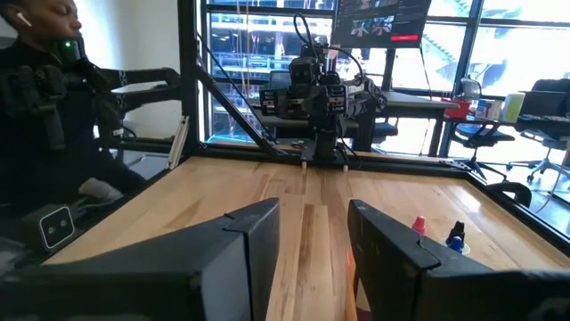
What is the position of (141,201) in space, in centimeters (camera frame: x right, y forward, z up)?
(-27.3, 52.3, -7.3)

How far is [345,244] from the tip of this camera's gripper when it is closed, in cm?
35.2

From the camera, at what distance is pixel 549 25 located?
108.60 inches

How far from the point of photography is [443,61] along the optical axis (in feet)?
9.68

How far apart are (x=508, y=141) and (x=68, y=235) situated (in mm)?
3237

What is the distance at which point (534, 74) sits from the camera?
2867 mm

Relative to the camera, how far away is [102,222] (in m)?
0.45

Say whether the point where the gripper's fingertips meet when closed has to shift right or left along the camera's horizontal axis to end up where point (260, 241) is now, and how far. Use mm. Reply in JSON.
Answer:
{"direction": "left", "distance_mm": 19}

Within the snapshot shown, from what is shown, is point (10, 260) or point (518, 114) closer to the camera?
point (10, 260)

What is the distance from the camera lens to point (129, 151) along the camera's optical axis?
2.651 ft

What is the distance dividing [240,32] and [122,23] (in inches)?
43.49

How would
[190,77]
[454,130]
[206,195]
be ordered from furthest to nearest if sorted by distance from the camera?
[454,130]
[190,77]
[206,195]

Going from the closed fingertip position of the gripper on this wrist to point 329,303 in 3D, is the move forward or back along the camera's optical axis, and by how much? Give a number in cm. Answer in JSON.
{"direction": "forward", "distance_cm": 21.5}

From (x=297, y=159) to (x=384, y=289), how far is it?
69.5cm

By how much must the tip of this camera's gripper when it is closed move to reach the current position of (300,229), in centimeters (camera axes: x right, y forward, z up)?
(0.5, 36.1, -9.3)

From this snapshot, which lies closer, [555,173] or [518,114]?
[518,114]

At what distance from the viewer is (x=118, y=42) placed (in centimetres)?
266.9

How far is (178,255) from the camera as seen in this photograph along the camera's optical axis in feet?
0.18

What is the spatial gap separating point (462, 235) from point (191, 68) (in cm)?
66.8

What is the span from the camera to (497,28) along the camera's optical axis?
2819 mm

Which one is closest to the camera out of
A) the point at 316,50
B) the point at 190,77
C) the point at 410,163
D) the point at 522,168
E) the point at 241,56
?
the point at 316,50

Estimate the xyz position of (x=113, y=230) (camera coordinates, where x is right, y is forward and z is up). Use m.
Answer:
(-0.266, 0.430, -0.104)

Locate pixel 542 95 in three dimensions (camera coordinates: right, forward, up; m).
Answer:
(2.035, 2.317, 0.527)

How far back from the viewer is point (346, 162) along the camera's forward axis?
0.74 m

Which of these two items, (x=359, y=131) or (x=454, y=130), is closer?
(x=359, y=131)

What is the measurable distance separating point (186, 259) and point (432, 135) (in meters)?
2.94

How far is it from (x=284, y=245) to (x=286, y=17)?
9.870ft
